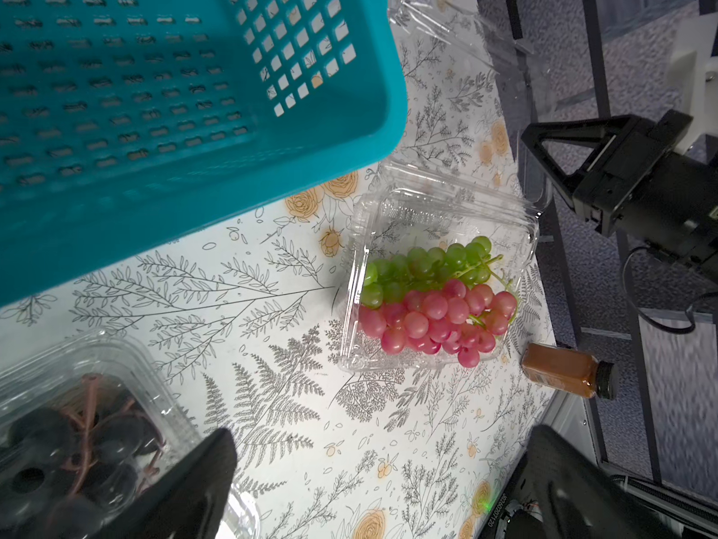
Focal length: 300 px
is the point at (395, 251) closer than 20cm to the camera
(1) Yes
(2) No
=> 2
How far is the small brown bottle at pixel (567, 370) to the point at (308, 520)?
(1) 34.5cm
(2) 64.7cm
=> 1
I need to know which is nearer the camera, the point at (142, 478) or the small brown bottle at pixel (567, 370).
(1) the point at (142, 478)
(2) the small brown bottle at pixel (567, 370)
=> 1
